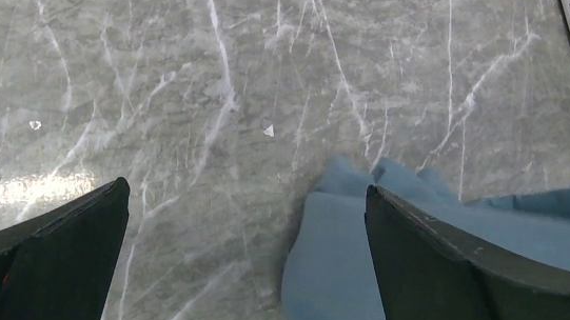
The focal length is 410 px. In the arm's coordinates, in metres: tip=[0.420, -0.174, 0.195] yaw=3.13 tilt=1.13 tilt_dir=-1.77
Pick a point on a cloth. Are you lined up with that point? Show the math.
Cloth: at (332, 306)
Going straight down, the gripper lands at: (168, 212)
Error right in the picture ≈ 0.119 m
Error up in the picture ≈ -0.068 m
Picture right, in the arm's axes = (cos(yaw), sin(yaw)) = (cos(3.13), sin(3.13)) = (-1.000, 0.012)
Picture up, in the arm's axes = (-sin(yaw), cos(yaw)) = (-0.012, -1.000)
Move = error right * picture right + error up * picture up = 0.119 * (-1.000, 0.012) + (-0.068) * (-0.012, -1.000) = (-0.118, 0.069) m
New position = tip + move = (0.420, -0.174) + (-0.118, 0.069) = (0.302, -0.105) m
Length of the move = sqrt((-0.118)^2 + 0.069^2) = 0.137 m
Lined up (within 0.02 m)? 0.137 >= 0.02, so no
